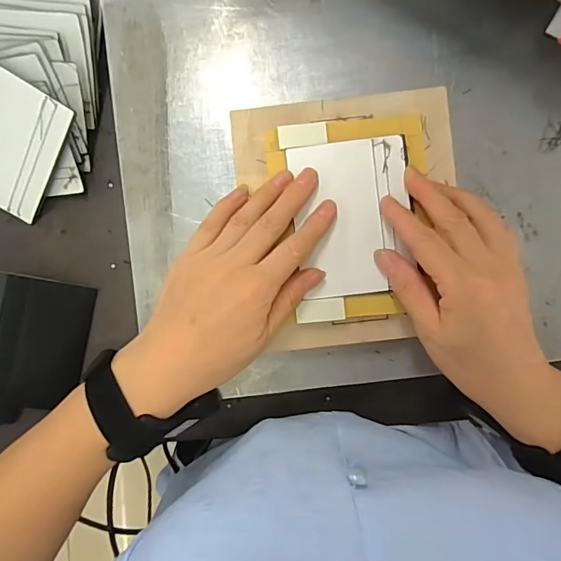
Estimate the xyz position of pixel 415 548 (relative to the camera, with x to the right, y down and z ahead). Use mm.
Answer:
(63, 125, 210)

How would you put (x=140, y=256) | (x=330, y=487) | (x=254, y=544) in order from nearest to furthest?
(x=254, y=544), (x=330, y=487), (x=140, y=256)

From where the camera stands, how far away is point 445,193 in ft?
0.98

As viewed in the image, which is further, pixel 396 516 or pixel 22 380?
pixel 22 380

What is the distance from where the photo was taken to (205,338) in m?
0.28

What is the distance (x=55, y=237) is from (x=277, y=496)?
0.921 feet

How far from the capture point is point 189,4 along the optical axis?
0.35 m

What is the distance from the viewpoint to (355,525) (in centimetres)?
22.0

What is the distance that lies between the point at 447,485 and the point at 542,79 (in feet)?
1.00

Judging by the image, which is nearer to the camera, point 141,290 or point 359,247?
point 359,247

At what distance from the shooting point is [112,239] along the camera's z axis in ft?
1.25

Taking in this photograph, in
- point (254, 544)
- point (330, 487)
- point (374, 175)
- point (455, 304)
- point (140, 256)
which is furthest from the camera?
point (140, 256)

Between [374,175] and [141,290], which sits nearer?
[374,175]

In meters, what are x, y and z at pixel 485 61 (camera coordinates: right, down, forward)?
(0.157, -0.168, 0.345)

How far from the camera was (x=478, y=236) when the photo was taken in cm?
28.5

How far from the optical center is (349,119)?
32.9cm

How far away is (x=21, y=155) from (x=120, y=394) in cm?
21.6

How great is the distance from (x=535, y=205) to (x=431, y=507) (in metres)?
0.24

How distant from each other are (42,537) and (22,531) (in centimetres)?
1.4

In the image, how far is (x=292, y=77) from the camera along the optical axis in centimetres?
34.7

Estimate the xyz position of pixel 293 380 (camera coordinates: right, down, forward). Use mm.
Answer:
(10, 78, 349)

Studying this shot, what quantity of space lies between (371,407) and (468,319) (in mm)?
139

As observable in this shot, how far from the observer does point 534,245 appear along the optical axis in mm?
347
